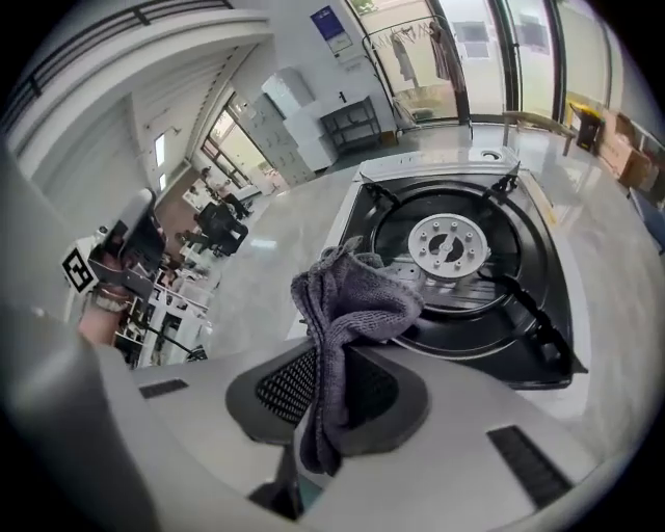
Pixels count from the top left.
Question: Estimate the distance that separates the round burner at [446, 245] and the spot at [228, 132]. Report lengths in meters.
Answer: My estimate is 5.129 meters.

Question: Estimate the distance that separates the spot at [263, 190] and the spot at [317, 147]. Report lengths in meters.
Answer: My estimate is 2.326 meters.

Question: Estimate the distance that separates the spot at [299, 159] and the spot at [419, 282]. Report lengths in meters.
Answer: My estimate is 3.028 meters.

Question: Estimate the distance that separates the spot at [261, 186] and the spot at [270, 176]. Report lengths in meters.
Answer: My estimate is 0.362 meters.

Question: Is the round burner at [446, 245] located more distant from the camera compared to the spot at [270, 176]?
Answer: no

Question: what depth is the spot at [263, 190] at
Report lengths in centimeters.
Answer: The spot at [263, 190] sits about 375.0 centimeters away.

